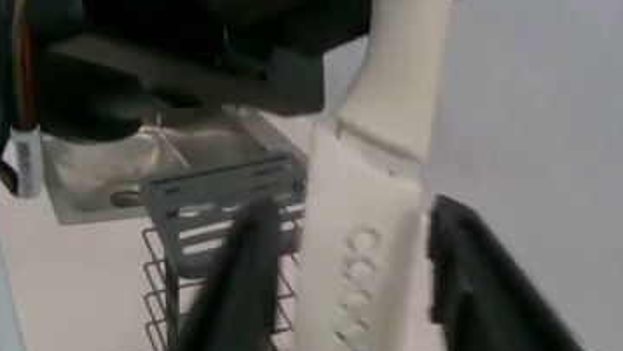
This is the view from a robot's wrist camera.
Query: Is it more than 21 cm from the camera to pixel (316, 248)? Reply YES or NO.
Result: NO
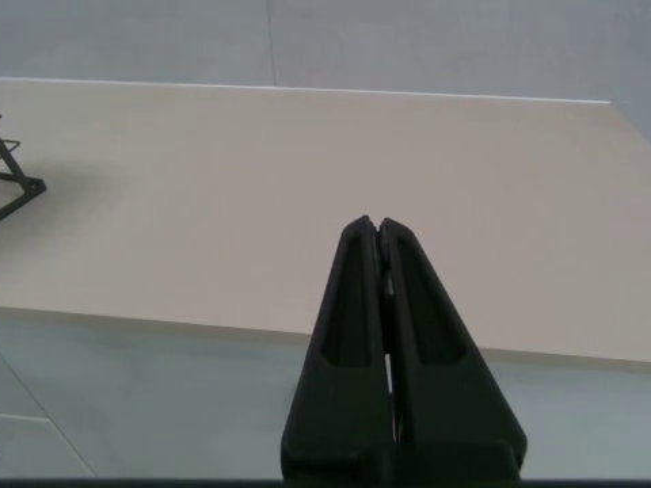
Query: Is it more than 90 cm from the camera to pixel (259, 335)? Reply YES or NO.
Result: NO
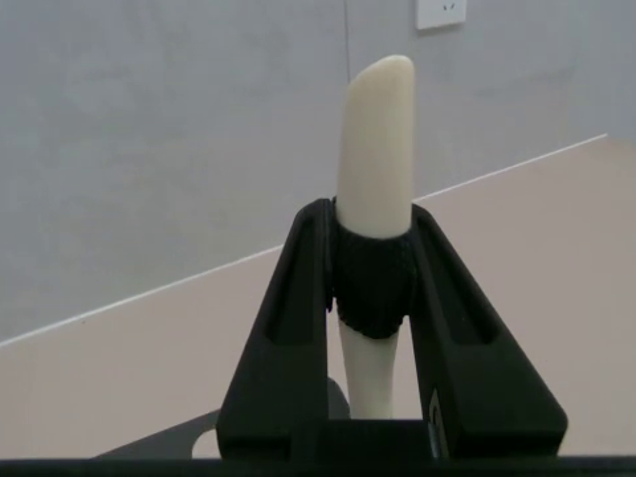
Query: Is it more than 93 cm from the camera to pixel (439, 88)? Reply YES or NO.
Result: NO
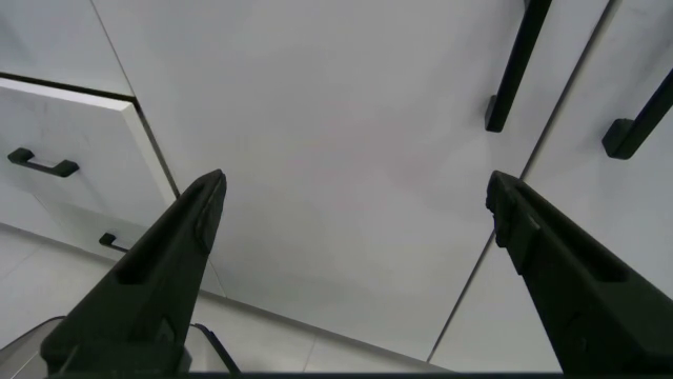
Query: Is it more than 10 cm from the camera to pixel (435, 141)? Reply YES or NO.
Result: YES
